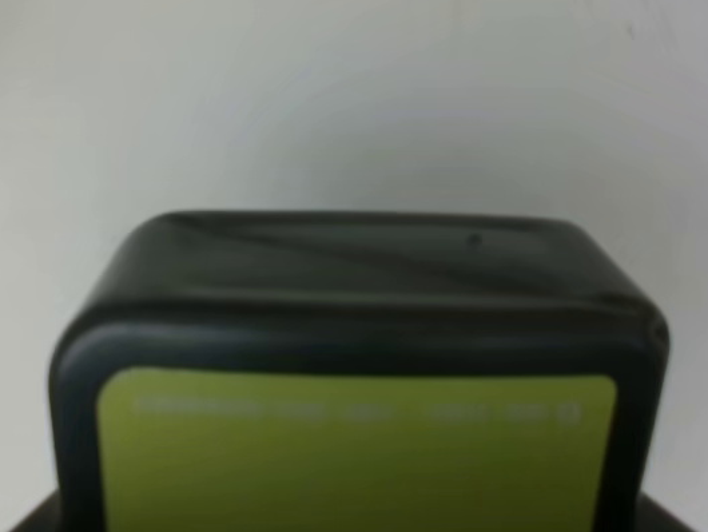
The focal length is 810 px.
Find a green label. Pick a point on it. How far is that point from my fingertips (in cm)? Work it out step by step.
Where the fingertips would meet: at (331, 501), depth ≈ 12.0 cm
Green label: at (405, 484), depth ≈ 8.2 cm
Forward = object depth - fingertip depth = 8.2 - 12.0 = -3.8 cm
Right of the fingertips ≈ 0.7 cm
Down from the fingertips ≈ -1.1 cm
Distance = √(forward² + right² + down²) = √((-3.8)² + 0.7² + (-1.1)²) = 4.0 cm
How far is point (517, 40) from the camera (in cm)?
17.2
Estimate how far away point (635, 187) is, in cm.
17.9
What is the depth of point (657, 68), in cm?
17.2
